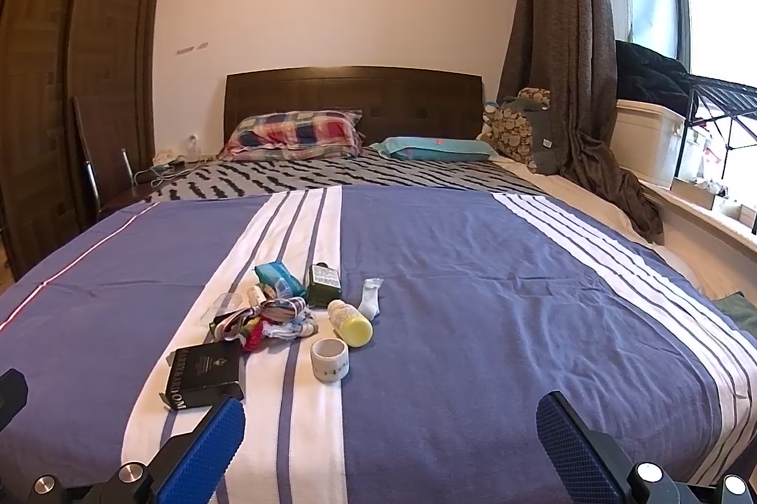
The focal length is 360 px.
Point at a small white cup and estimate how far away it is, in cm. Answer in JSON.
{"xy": [329, 360], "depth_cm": 30.3}
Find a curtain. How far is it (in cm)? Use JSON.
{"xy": [564, 62], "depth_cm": 121.9}
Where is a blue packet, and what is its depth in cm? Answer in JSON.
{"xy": [275, 278], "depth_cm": 44.8}
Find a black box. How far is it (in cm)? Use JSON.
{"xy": [208, 373], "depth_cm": 28.6}
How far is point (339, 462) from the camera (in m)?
0.250
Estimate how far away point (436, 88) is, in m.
1.787
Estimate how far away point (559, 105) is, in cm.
134.6
